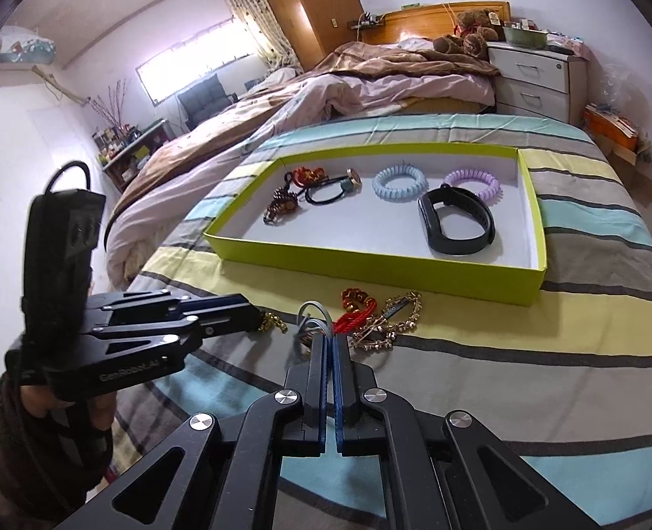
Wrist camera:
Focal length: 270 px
- lens-to-surface at [315, 80] distance: 0.736 meters
- the surface at [518, 207] compared to the surface at [387, 346], nearer: the surface at [387, 346]
- the surface at [304, 222] vs the surface at [430, 117] farther: the surface at [430, 117]
- the surface at [305, 504] range from camera: 0.098 meters
- distance from camera to the surface at [423, 133]: 0.321 meters
- dist the surface at [430, 117] to the surface at [518, 207]: 0.239 meters
- Distance (the surface at [387, 346], the surface at [315, 80]): 0.874 meters
